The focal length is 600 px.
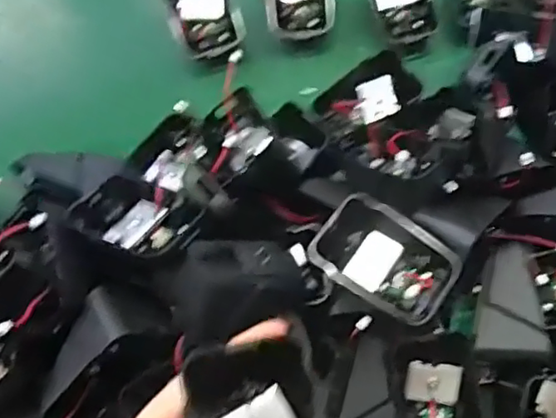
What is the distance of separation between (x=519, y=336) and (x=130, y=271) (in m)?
0.208

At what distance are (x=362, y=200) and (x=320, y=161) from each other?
0.053 m

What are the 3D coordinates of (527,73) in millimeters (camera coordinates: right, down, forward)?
(154, -83, 347)

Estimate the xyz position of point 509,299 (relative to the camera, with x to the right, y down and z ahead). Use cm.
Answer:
(12.4, 4.8, 30.7)

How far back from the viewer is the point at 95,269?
1.065ft

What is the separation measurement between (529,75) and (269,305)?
0.208m

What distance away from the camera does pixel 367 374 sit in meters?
0.310

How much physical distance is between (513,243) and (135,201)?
21.4cm

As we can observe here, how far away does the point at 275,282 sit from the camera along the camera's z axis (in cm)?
32.3

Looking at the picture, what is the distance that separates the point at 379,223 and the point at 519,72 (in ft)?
0.449

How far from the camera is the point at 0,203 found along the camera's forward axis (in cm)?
39.0

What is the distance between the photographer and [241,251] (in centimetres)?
31.9

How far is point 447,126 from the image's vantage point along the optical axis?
336 millimetres

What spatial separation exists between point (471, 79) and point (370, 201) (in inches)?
3.88

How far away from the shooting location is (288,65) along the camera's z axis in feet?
1.476

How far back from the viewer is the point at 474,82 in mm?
332

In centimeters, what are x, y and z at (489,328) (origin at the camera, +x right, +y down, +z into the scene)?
(11.3, 6.3, 30.8)

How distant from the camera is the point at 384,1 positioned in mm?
427
